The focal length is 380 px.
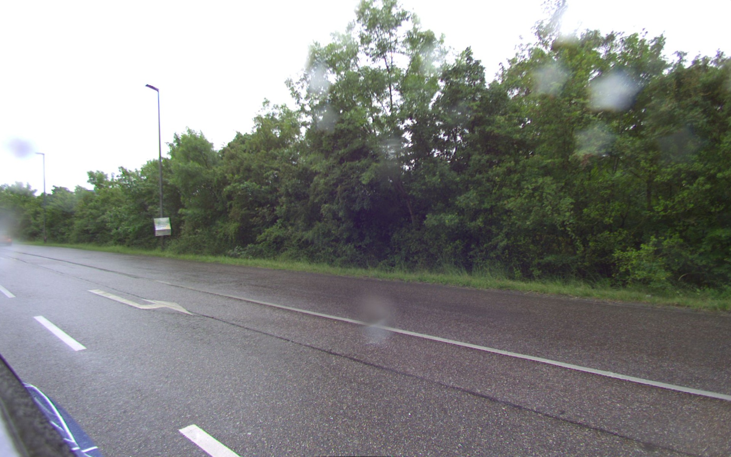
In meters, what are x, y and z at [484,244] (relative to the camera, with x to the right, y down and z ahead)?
(4.00, 0.55, 12.18)

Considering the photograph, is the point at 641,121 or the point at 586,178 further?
the point at 641,121

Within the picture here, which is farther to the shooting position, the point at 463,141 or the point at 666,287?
the point at 463,141

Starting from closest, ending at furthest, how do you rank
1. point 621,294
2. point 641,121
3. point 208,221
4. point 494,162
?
point 621,294
point 641,121
point 494,162
point 208,221

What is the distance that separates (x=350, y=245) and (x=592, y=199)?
8961 millimetres

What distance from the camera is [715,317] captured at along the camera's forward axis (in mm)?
6378

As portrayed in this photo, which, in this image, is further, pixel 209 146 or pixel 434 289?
pixel 209 146

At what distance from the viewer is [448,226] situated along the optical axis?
10.6 meters

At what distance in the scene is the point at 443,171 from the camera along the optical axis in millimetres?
10771

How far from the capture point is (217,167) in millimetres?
21716

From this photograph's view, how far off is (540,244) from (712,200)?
3.58 metres

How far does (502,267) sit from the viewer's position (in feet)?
34.2

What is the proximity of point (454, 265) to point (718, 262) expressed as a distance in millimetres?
5671

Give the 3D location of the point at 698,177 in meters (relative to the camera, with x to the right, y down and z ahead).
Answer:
(8.02, -1.14, 9.01)

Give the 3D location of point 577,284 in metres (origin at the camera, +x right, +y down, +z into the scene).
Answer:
(5.15, 1.31, 9.00)

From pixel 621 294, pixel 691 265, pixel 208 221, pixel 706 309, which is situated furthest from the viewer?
pixel 208 221

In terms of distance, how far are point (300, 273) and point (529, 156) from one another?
818 cm

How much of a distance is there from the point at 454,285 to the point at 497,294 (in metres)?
1.04

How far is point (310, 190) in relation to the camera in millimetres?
16354

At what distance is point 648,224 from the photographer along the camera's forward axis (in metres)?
9.11

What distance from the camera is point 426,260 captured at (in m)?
11.8

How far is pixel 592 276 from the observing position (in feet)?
31.3

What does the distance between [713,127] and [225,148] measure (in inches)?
871
